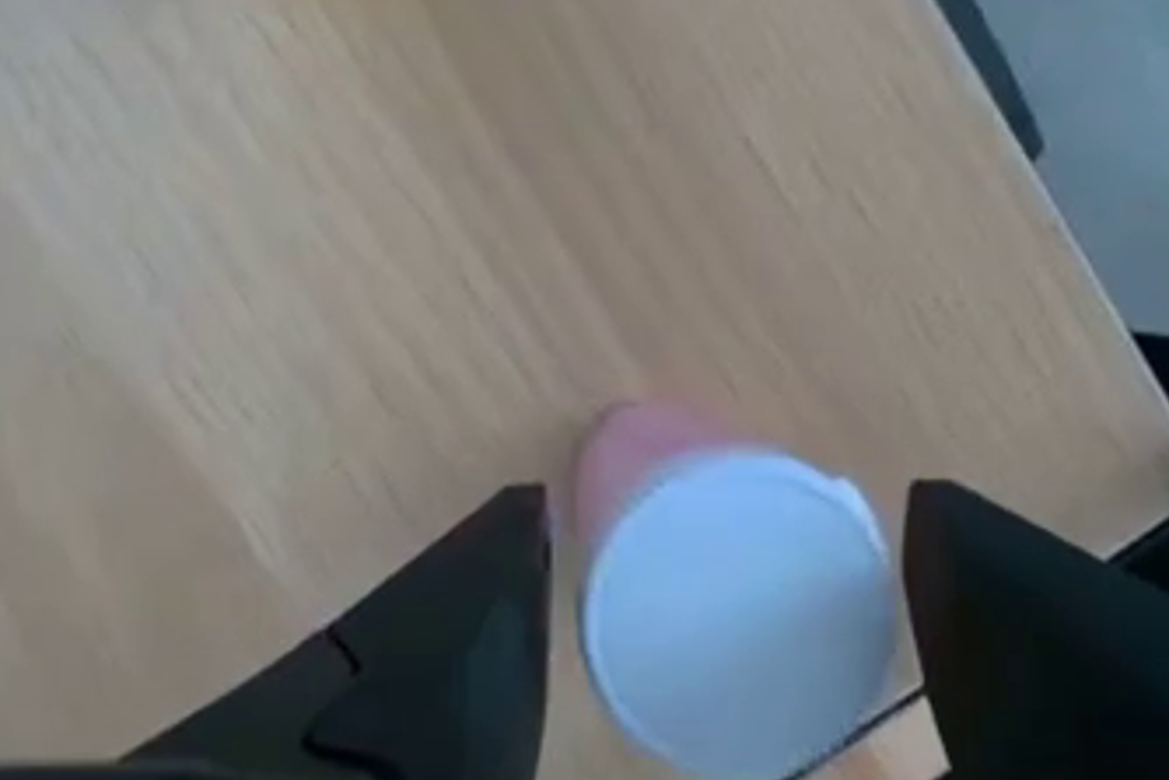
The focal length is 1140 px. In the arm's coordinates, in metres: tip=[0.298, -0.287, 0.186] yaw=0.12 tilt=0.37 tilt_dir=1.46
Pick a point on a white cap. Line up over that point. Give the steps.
White cap: at (736, 582)
Going straight down, the gripper lands at: (745, 525)
Offset right in the image ≈ -0.004 m
Offset up in the image ≈ -0.002 m
Image right, in the arm's axes = (cos(yaw), sin(yaw)) = (cos(0.12), sin(0.12)) = (0.993, 0.120)
Image up, in the arm's axes = (-sin(yaw), cos(yaw)) = (-0.120, 0.993)
Move = offset right · image right + offset up · image up = -0.004 · (0.993, 0.120) + (-0.002) · (-0.120, 0.993) = (-0.004, -0.002) m
New position = tip + move = (0.298, -0.287) + (-0.004, -0.002) = (0.294, -0.289) m
Distance to move = √((-0.004)² + (-0.002)²) = 0.004 m
Already lined up (within 0.02 m)? 0.004 < 0.02, so yes
